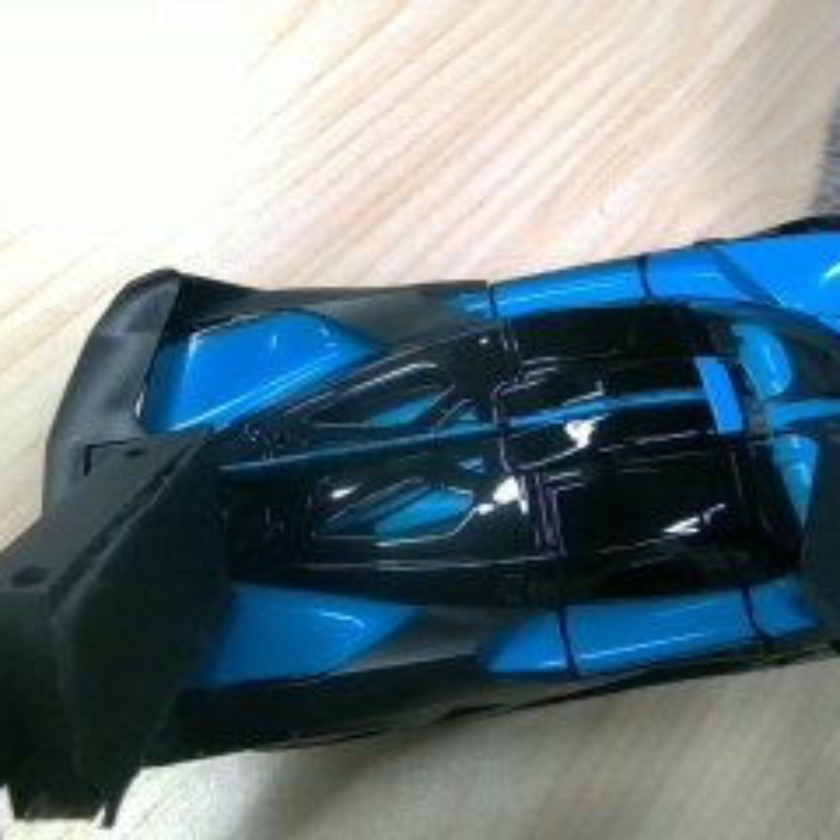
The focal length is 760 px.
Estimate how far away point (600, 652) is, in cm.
8.8
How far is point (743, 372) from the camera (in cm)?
10.0
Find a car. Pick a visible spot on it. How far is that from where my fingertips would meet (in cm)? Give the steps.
Where the fingertips would meet: at (506, 470), depth ≈ 11.4 cm
Car: at (516, 449), depth ≈ 9.2 cm
Ahead = object depth − fingertip depth = 9.2 − 11.4 = -2.2 cm
Right of the fingertips ≈ -0.1 cm
Down from the fingertips ≈ -0.4 cm
Distance = √(ahead² + right² + down²) = √((-2.2)² + (-0.1)² + (-0.4)²) = 2.2 cm
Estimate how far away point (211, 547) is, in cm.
8.4
